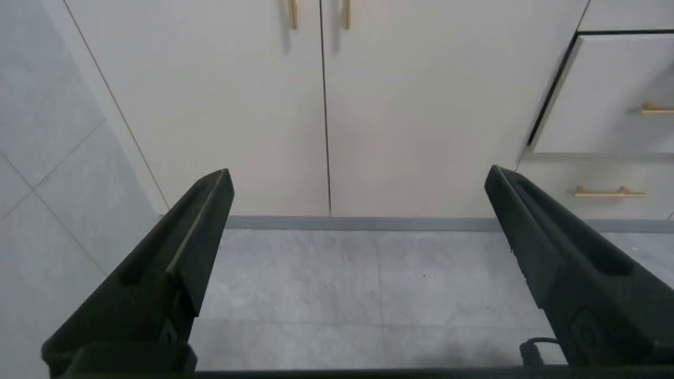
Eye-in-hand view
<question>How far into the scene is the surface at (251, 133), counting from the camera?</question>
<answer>Estimated at 70.1 centimetres.</answer>
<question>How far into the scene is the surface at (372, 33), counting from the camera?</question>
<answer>Estimated at 55.9 centimetres.</answer>
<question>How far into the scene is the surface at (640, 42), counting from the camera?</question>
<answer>Estimated at 57.2 centimetres.</answer>
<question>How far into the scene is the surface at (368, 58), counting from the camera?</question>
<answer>Estimated at 58.9 centimetres.</answer>
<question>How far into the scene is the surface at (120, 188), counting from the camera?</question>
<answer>Estimated at 71.5 centimetres.</answer>
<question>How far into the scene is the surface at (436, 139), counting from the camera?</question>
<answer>Estimated at 71.0 centimetres.</answer>
